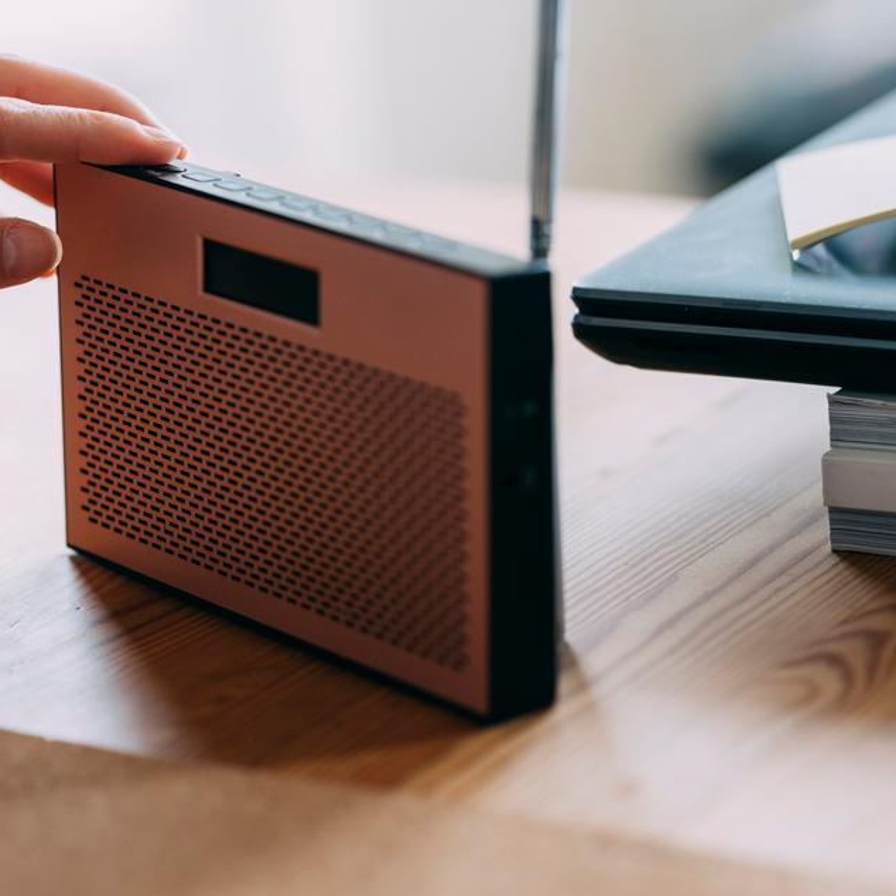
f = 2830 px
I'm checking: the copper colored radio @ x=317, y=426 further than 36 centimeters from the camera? yes
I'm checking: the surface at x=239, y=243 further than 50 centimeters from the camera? yes
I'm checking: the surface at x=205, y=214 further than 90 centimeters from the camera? no
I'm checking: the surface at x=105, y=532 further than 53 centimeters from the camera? yes
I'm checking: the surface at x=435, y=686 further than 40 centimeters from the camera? yes
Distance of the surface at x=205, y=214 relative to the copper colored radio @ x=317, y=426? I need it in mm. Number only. 63
